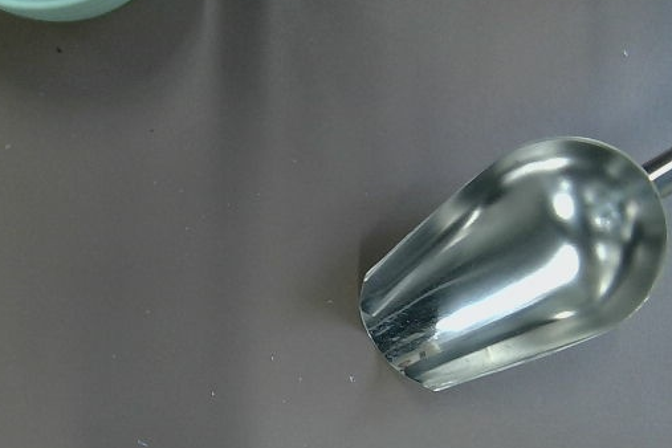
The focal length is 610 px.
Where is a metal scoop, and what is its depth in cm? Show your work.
Location: (542, 255)
Edges: (518, 150), (588, 337)
Size in pixels = sqrt((588 - 518)^2 + (337 - 150)^2) = 200 px
Actual size ≈ 9.6 cm
Distance from the camera = focal length * actual size / size in pixels = 610 * 9.6 / 200 = 29.3 cm
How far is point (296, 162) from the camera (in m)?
0.326
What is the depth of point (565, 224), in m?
0.299
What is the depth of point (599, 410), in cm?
32.9
